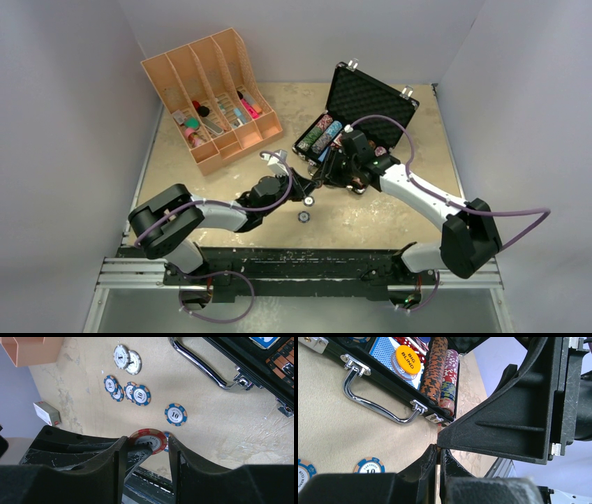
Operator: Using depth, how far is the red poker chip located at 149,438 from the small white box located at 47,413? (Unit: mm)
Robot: 512 millimeters
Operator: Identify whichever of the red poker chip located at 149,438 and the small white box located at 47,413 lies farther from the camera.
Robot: the small white box
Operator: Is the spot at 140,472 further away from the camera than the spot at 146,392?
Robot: yes
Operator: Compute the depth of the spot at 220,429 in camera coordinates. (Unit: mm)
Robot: 218 millimeters
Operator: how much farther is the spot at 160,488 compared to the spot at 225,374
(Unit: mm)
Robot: 175 millimeters
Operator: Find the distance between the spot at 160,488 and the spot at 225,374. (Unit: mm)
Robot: 286 millimeters
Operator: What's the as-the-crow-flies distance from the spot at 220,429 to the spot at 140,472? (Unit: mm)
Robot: 237 millimeters
